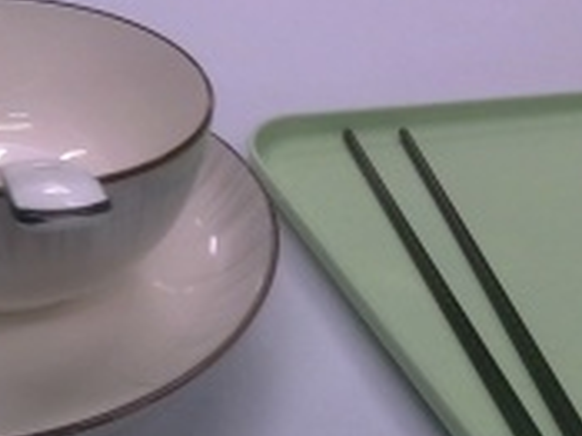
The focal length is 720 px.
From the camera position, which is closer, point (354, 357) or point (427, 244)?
point (354, 357)

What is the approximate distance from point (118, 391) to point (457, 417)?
0.313ft

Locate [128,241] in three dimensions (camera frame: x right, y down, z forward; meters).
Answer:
(-0.041, 0.006, 0.180)

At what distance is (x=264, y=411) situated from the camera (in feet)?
0.686

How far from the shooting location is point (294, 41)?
437 millimetres

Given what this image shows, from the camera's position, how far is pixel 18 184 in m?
0.131

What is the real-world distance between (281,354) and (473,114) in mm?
207

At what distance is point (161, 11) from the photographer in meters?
0.438

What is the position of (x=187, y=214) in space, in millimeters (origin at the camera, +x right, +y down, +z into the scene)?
(-37, -1, 254)

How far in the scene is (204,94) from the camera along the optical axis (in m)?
0.206

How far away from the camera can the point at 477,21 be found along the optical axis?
1.750ft

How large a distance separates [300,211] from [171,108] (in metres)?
0.078

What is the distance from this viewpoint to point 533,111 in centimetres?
40.4

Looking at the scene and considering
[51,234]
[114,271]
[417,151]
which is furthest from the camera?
[417,151]

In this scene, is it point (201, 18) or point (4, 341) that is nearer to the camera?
point (4, 341)

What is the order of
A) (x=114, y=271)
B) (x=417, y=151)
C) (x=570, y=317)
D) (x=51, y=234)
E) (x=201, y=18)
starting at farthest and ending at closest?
1. (x=201, y=18)
2. (x=417, y=151)
3. (x=570, y=317)
4. (x=114, y=271)
5. (x=51, y=234)

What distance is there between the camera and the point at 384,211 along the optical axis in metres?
0.301

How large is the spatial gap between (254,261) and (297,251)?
0.180 feet

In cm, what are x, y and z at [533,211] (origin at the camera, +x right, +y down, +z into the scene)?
(10.4, -0.3, 32.3)

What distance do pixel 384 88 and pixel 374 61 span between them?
3.6cm

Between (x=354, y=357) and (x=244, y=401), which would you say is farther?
(x=354, y=357)

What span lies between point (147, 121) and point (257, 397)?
9.0 centimetres

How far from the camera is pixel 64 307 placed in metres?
0.219
